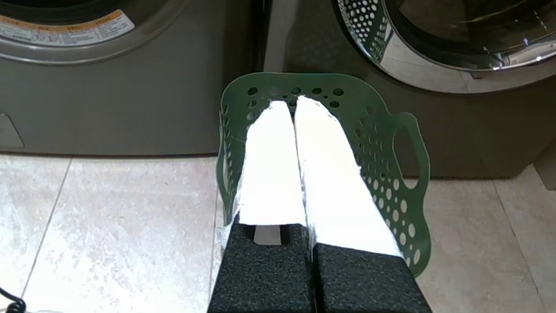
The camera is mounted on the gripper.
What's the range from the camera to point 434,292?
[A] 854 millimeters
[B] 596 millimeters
A
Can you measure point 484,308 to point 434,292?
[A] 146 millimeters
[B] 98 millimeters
B
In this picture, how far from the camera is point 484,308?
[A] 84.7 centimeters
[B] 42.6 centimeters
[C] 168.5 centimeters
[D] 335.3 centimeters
A
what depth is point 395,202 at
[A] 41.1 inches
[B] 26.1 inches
B
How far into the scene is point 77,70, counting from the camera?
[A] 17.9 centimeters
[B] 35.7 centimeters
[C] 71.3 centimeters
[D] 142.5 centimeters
C
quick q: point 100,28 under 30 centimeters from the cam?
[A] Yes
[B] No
B
